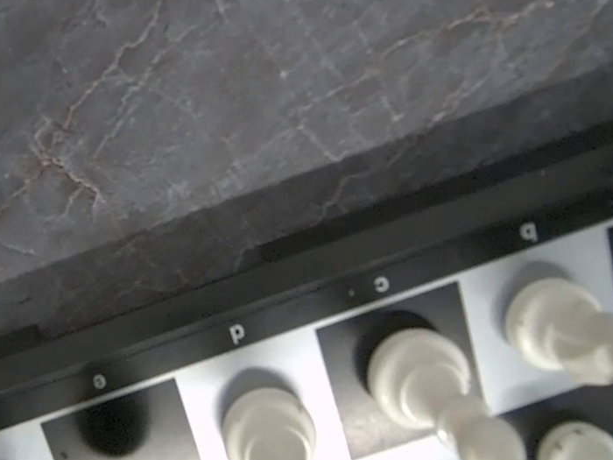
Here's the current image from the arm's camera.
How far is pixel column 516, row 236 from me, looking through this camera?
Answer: 0.142 m
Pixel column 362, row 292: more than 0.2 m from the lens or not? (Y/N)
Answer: N
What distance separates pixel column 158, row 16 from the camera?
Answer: 0.124 m
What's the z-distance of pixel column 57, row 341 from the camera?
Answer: 0.121 m
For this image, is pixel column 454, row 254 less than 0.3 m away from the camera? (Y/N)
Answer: Y
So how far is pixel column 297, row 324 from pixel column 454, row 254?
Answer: 0.035 m
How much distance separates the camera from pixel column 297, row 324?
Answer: 0.131 m
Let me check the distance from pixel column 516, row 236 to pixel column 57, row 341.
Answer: 0.099 m
